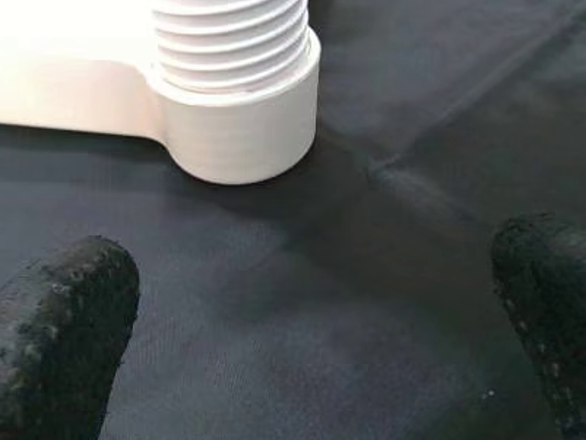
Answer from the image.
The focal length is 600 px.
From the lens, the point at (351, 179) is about 195 mm away.
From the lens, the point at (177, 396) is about 146 mm away.
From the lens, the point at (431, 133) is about 209 mm away.
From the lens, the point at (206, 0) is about 149 mm away.
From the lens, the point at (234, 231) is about 181 mm away.
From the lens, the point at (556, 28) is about 254 mm away.
